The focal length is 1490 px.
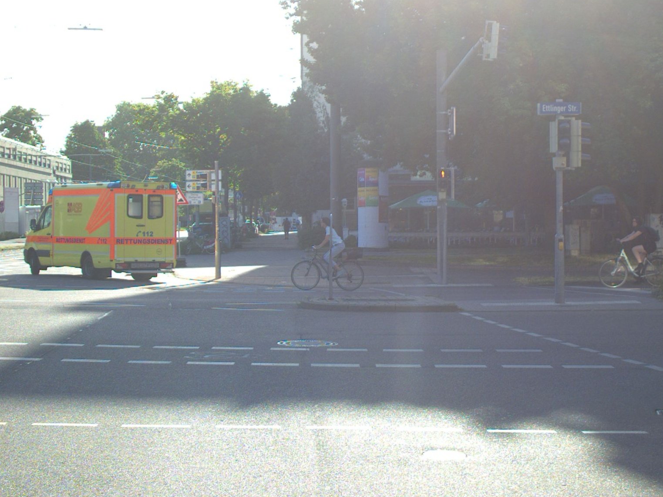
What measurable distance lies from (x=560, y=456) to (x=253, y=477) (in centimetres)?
227

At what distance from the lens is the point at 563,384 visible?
15.0 m

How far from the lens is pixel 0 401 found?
42.0ft

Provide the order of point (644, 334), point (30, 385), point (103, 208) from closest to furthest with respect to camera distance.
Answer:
point (30, 385) < point (644, 334) < point (103, 208)

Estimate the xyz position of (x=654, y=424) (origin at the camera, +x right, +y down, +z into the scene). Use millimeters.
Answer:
(2617, 1416, 12104)

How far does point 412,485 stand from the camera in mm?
9175

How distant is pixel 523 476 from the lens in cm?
951

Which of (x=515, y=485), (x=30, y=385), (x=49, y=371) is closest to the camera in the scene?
(x=515, y=485)

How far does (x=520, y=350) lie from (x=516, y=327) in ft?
10.7

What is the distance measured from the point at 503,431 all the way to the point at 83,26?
46.2m

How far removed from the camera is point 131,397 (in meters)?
13.4

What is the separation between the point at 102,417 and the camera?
39.2 ft

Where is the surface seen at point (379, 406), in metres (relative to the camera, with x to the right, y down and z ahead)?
(0.42, 1.37, 13.03)

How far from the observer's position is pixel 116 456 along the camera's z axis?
32.5 feet

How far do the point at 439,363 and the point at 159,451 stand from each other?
279 inches

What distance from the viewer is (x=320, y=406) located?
1293 centimetres

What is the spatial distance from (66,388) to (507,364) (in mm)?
5268

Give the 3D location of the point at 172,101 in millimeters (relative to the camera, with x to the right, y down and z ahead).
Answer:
(-8412, -7748, 78768)

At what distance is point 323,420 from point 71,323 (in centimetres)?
1032

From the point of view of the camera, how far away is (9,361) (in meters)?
16.1

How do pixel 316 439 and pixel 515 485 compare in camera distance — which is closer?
pixel 515 485

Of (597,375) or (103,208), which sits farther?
(103,208)

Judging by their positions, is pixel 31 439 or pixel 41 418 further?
pixel 41 418
